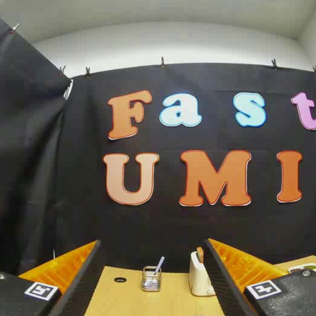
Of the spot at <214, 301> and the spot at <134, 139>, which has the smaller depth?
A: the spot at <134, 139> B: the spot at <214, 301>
B
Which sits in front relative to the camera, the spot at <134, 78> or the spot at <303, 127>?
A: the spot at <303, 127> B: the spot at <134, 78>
A
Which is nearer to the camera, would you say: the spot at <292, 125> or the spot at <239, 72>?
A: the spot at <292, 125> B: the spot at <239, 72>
A
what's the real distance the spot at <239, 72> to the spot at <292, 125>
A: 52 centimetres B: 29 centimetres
A
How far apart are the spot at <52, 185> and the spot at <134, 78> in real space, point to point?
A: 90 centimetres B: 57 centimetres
A
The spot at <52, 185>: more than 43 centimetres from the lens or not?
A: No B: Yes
B
